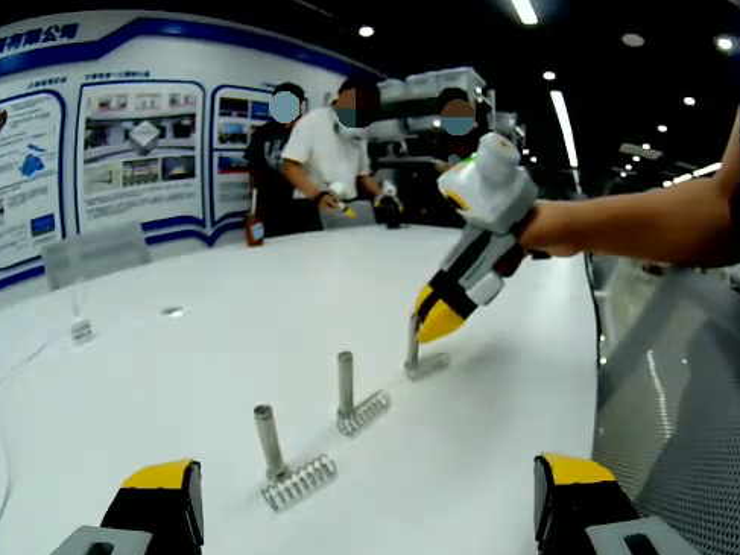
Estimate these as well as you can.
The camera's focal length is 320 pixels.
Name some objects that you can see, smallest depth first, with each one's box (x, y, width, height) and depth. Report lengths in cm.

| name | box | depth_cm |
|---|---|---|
| metal cylinder | [254, 404, 35, 76] | 17.3 |
| metal spring | [261, 455, 76, 56] | 19.6 |
| metal cylinder | [337, 351, 17, 66] | 24.7 |
| metal spring | [337, 391, 54, 47] | 26.2 |
| metal cylinder | [406, 316, 13, 53] | 32.6 |
| brown bottle | [245, 189, 19, 57] | 107.0 |
| blue white poster | [76, 81, 128, 152] | 157.1 |
| gray mesh chair | [321, 201, 54, 29] | 167.5 |
| blue white poster | [210, 85, 62, 140] | 202.5 |

